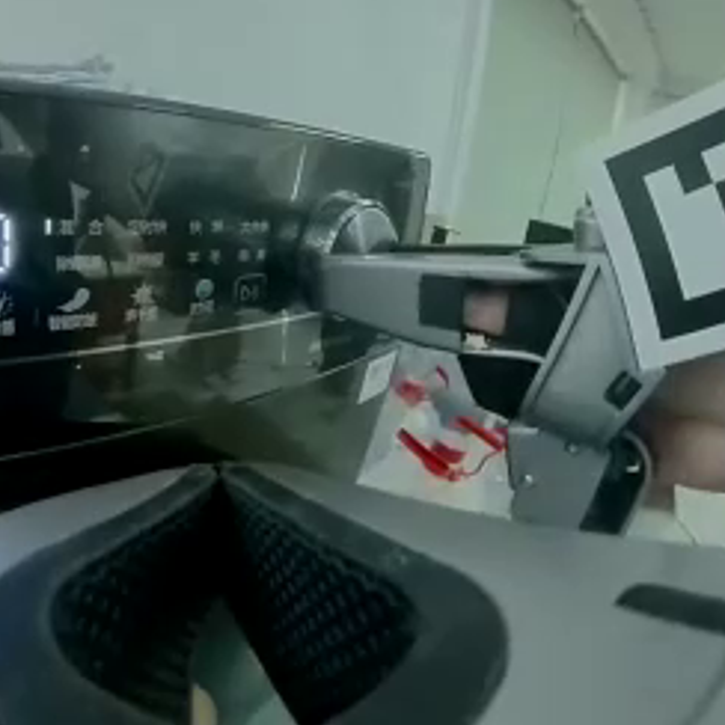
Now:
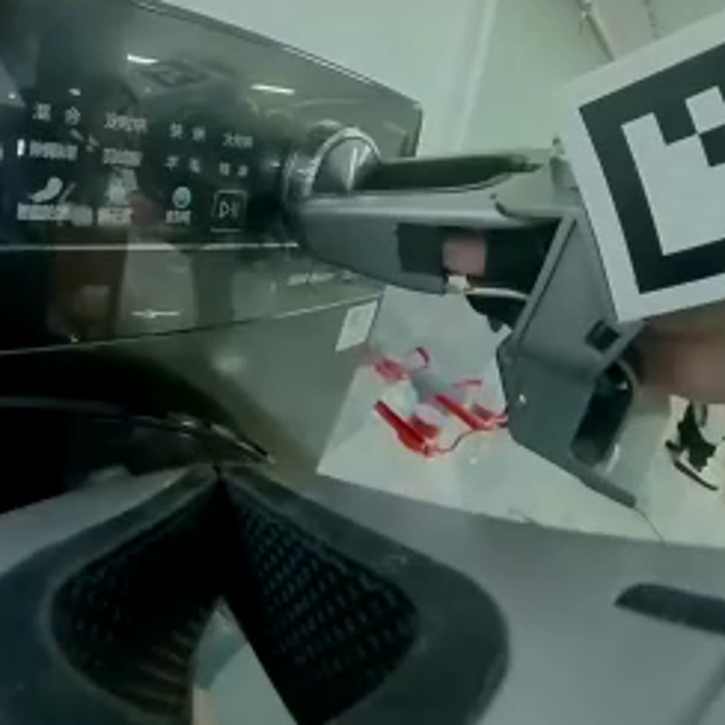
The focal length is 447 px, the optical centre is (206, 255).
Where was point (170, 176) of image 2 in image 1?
[192, 270]
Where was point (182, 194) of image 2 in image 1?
[204, 285]
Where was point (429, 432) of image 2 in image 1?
[453, 457]
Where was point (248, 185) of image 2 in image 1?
[266, 267]
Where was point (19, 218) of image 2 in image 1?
[50, 329]
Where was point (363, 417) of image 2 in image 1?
[386, 447]
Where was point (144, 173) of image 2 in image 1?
[166, 271]
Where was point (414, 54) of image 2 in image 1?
[411, 75]
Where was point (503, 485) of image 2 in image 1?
hidden
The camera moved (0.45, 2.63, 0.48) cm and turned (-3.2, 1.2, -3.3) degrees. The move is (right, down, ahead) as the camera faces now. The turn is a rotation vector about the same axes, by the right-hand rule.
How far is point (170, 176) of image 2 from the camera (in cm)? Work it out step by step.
Match in image 1: (192, 270)
Lens distortion: small
With the camera's turn undone = (192, 270) rotated by (3.2, -1.2, 3.3) degrees = (183, 244)
Shift in y = 244 - 176 = 68 px
Pixels from centre = 244 - 255 = -11 px
Depth = (focal length × move down - pixels from centre × move ahead) / shift = (447 × 2.63 - (-11) × 0.48) / 68 = (1175.61 - (-5.28)) / 68 = 1180.89 / 68 = 17.4 cm
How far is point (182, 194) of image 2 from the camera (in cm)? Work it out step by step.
Match in image 1: (204, 285)
Lens distortion: small
With the camera's turn undone = (204, 285) rotated by (3.2, -1.2, 3.3) degrees = (194, 260)
Shift in y = 260 - 194 = 66 px
Pixels from centre = 260 - 255 = 5 px
Depth = (focal length × move down - pixels from centre × move ahead) / shift = (447 × 2.63 - 5 × 0.48) / 66 = (1175.61 - 2.4) / 66 = 1173.21 / 66 = 17.8 cm
